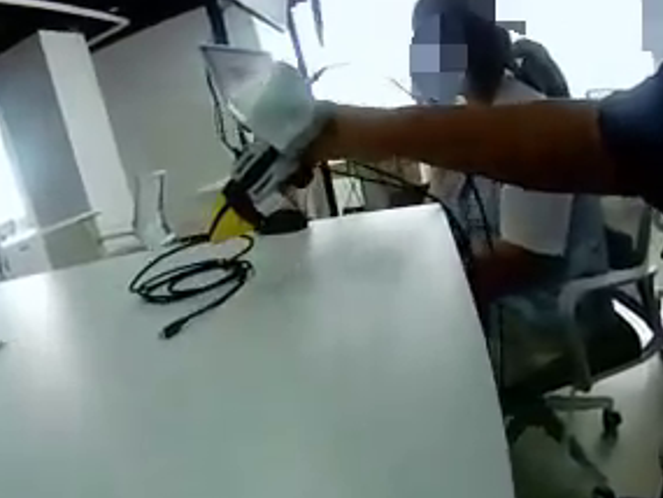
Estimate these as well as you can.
what depth is point (x=33, y=219) at
I need it in metres. Reply in plain English.
From the look of it, point (x=33, y=219) is 4.18 meters from the camera.
Is point (x=343, y=145) nearer to the point the photo was taken from than point (x=196, y=115)?
yep
Between point (x=410, y=129) and point (x=357, y=12), which is nearer the lens? Reply in plain English.
Out of point (x=357, y=12) and point (x=410, y=129), closest to the camera is point (x=410, y=129).
